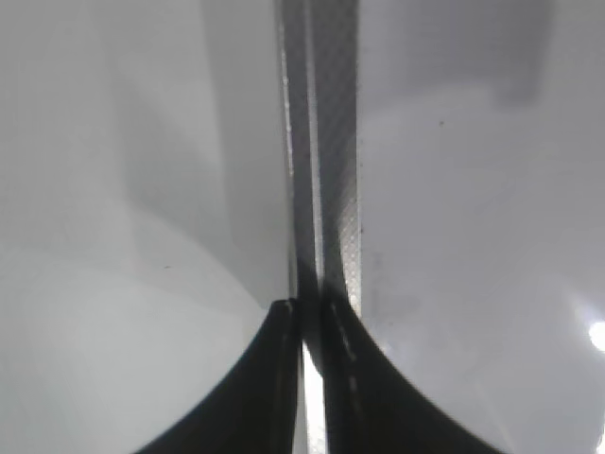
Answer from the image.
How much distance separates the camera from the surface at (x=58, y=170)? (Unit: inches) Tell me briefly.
The camera depth at the surface at (x=58, y=170) is 4in.
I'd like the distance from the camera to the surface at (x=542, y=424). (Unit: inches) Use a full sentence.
The distance from the camera to the surface at (x=542, y=424) is 6in.
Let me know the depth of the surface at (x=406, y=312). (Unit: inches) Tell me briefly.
From the lens, the surface at (x=406, y=312) is about 5in away.
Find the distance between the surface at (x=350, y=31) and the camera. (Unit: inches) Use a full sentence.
In camera coordinates, the surface at (x=350, y=31) has a depth of 4in.
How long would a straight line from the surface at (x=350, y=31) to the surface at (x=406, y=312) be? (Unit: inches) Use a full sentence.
The vector from the surface at (x=350, y=31) to the surface at (x=406, y=312) has a length of 3in.
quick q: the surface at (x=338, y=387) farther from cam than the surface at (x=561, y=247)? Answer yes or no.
No
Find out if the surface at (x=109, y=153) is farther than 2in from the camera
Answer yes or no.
Yes
